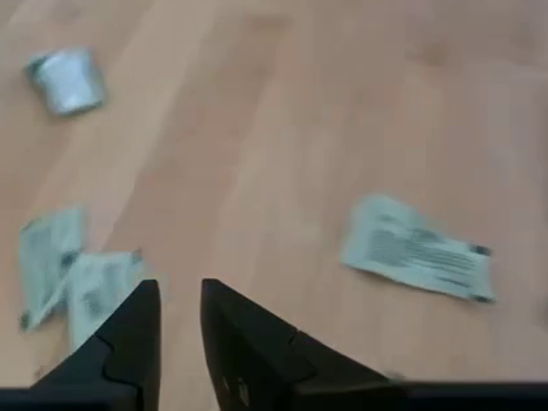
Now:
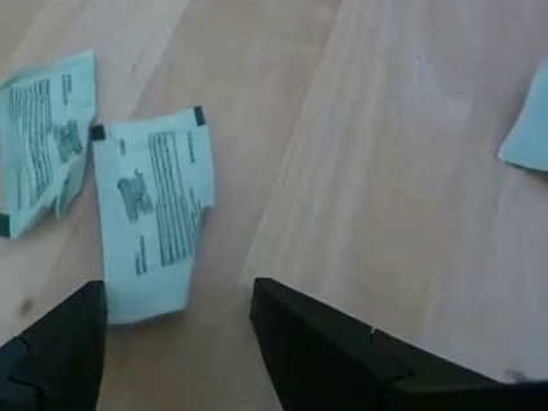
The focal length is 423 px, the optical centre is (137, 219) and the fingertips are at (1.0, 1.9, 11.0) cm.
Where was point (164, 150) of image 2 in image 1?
[113, 275]
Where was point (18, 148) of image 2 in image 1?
[34, 271]
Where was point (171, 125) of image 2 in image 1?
[117, 261]
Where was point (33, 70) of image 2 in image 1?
[41, 220]
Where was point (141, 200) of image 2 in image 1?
[97, 307]
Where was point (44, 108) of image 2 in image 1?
[48, 245]
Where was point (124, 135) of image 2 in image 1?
[88, 266]
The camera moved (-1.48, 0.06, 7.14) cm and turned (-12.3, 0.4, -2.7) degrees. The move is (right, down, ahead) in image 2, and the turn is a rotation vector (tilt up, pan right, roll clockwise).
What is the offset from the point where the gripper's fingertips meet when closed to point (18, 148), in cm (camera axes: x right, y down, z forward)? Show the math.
Match in image 1: (34, 271)
Lens distortion: small
With the camera's turn undone = (34, 271) rotated by (12.3, -0.4, 2.7) degrees = (31, 175)
Disparity in y = 175 - 148 = 27 px
Pixels from centre = 175 - 219 = -44 px
Depth = (focal length × move down - pixels from centre × move ahead) / disparity = (423 × 0.06 - (-44) × 7.14) / 27 = (25.38 - (-314.16)) / 27 = 339.54 / 27 = 12.6 cm
Right of the camera = (x - centre x) × depth / focal length = (18 - 137) × 12.6 / 423 = -3.5 cm
Down from the camera = (y - centre y) × depth / focal length = (148 - 219) × 12.6 / 423 = -2.1 cm
From the fingertips = (right, down, depth) - fingertips = (-3.5, -2.1, 12.6) - (1.0, 1.9, 11.0) = (-4.5, -4.0, 1.6) cm
Would closing now pinch that exact spot? no
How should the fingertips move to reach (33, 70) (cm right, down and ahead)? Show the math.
Match in image 1: (41, 220)
Lens distortion: small
With the camera's turn undone = (41, 220) rotated by (12.3, -0.4, 2.7) degrees = (38, 123)
Disparity in y = 123 - 70 = 53 px
Pixels from centre = 123 - 219 = -96 px
Depth = (focal length × move down - pixels from centre × move ahead) / disparity = (423 × 0.06 - (-96) × 7.14) / 53 = (25.38 - (-685.44)) / 53 = 710.82 / 53 = 13.4 cm
Right of the camera = (x - centre x) × depth / focal length = (33 - 137) × 13.4 / 423 = -3.3 cm
Down from the camera = (y - centre y) × depth / focal length = (70 - 219) × 13.4 / 423 = -4.7 cm
From the fingertips = (right, down, depth) - fingertips = (-3.3, -4.7, 13.4) - (1.0, 1.9, 11.0) = (-4.3, -6.6, 2.4) cm
Would closing now pinch that exact spot? no
